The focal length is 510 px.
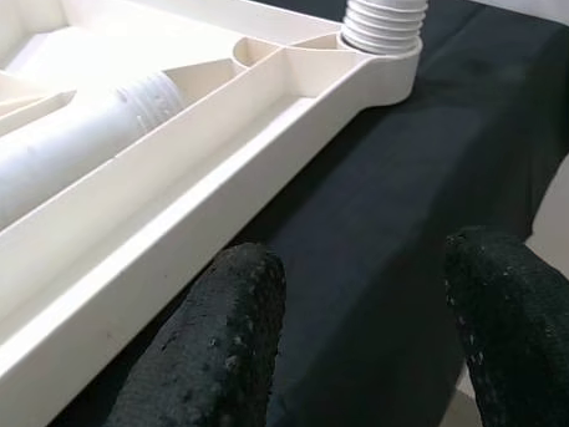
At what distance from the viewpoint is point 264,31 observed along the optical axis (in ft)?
1.09

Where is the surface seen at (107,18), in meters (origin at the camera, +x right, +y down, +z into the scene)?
(-0.120, -0.133, 0.356)

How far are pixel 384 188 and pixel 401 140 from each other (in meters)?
0.04

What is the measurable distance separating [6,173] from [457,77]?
27.5cm

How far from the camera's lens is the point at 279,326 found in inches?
3.83

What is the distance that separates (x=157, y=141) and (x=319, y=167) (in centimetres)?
8.1

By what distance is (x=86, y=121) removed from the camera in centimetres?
21.5

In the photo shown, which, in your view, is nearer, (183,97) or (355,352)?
(355,352)

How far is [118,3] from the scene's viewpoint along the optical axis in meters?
0.35

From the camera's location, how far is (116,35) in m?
0.35

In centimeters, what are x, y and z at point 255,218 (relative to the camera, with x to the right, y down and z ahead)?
(-1.3, 0.2, 23.0)

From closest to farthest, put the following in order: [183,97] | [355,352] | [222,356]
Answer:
[222,356] → [355,352] → [183,97]

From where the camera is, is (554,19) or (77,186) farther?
(554,19)

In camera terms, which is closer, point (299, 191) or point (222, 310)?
point (222, 310)

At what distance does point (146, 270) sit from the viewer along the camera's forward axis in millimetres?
174

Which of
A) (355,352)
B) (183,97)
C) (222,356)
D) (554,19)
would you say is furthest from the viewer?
(554,19)

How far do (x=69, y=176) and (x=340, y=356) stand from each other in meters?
0.13

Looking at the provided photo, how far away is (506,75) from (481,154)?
0.342ft

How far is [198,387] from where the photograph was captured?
0.06 meters

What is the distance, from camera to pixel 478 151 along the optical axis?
0.911 feet

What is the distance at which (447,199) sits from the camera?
0.818ft

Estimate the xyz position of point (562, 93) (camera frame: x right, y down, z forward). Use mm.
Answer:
(247, -107, 430)

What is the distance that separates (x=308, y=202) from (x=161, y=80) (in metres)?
0.09
